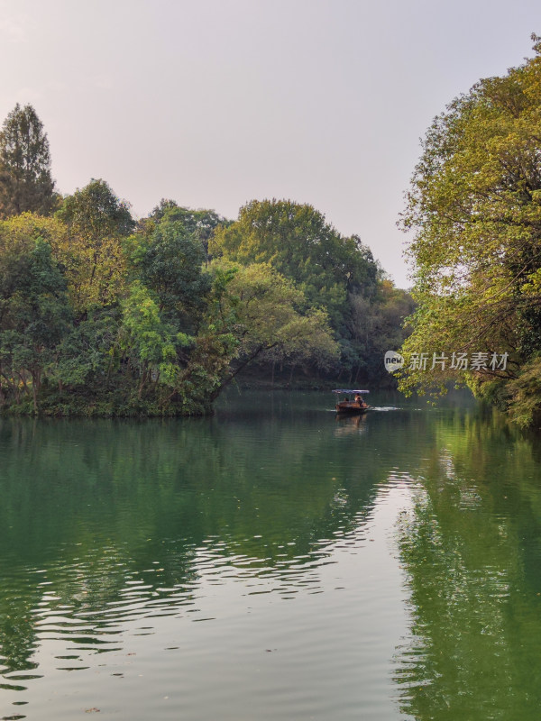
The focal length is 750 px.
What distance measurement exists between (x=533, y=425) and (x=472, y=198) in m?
19.3

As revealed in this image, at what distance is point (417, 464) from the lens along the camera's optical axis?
26.9 meters

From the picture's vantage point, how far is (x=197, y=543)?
14570 millimetres

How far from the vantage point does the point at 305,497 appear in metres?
20.0

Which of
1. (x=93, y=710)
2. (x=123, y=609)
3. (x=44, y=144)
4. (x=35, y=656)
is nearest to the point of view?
(x=93, y=710)

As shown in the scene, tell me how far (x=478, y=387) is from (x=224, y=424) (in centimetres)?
1633

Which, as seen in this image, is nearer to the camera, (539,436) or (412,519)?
(412,519)

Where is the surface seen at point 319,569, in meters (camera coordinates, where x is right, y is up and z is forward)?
(0.84, -3.55, 12.79)

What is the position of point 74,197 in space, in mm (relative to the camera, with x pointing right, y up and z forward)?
(-12109, 10049, 46375)

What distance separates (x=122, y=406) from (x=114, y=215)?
477 inches

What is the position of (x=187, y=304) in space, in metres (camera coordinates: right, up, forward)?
(-5.26, 3.56, 47.41)

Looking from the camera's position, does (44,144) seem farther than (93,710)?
Yes

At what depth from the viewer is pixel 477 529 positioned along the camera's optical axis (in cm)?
1606

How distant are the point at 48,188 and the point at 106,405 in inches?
1249

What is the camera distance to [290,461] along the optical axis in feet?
89.9

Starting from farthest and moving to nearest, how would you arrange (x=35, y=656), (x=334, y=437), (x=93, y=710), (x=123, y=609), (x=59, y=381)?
(x=59, y=381) → (x=334, y=437) → (x=123, y=609) → (x=35, y=656) → (x=93, y=710)

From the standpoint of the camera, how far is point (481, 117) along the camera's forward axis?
26562mm

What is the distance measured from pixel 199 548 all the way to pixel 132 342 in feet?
105

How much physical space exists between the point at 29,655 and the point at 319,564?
574 cm

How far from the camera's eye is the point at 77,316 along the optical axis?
4656 centimetres

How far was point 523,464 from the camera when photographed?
26.5 metres

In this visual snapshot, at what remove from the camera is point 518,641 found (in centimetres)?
930
